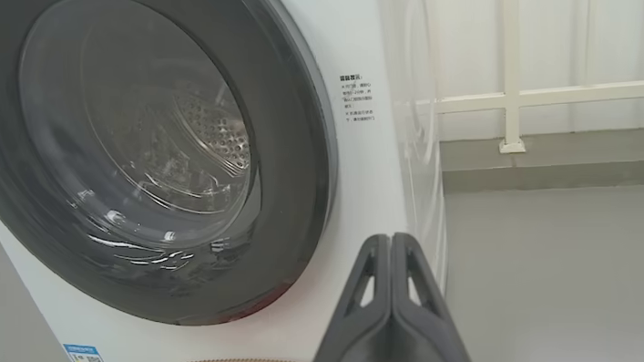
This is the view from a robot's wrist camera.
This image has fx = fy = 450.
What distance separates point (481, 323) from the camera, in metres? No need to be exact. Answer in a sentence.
Measured from the camera, point (481, 323) is 0.78m away.

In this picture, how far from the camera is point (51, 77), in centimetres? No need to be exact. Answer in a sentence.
Point (51, 77) sits 58cm from the camera.

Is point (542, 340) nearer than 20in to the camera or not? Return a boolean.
false

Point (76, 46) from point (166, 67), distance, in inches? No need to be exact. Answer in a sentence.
distance from point (76, 46) to point (166, 67) is roughly 4in

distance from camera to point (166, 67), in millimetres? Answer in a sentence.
The z-distance from the camera to point (166, 67) is 518mm.

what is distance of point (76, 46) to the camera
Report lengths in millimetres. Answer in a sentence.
The camera sees point (76, 46) at a depth of 544mm.

